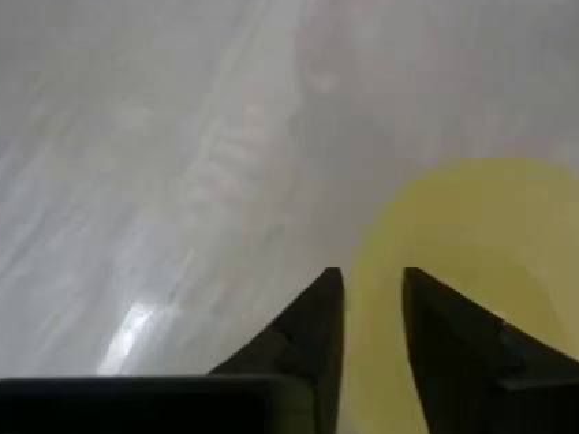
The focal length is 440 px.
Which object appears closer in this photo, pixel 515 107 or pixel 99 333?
pixel 99 333

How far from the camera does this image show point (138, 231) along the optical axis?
17.8cm

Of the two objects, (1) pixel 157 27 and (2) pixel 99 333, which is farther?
(1) pixel 157 27

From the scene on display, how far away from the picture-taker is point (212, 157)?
0.191 meters

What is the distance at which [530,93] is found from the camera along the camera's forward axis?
0.217 m

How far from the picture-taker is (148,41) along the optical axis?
207 millimetres

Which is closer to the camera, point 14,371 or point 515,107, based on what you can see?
point 14,371

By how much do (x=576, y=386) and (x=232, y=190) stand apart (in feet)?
0.517

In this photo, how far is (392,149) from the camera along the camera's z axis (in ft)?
0.653

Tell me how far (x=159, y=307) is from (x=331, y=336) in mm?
113

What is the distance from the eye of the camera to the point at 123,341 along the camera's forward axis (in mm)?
164

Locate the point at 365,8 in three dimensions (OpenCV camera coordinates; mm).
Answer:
(40, -108, 225)

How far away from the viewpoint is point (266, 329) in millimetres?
74

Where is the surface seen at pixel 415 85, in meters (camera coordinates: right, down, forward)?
(0.063, -0.065, 0.212)

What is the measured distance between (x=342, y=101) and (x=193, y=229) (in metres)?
0.090

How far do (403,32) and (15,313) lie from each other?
8.28 inches

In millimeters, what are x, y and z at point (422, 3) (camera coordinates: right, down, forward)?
(72, -116, 230)

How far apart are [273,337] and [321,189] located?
4.90 inches

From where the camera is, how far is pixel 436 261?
175mm

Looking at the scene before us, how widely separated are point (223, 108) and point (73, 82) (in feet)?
0.210

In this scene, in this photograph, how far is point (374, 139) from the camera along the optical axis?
0.656 ft
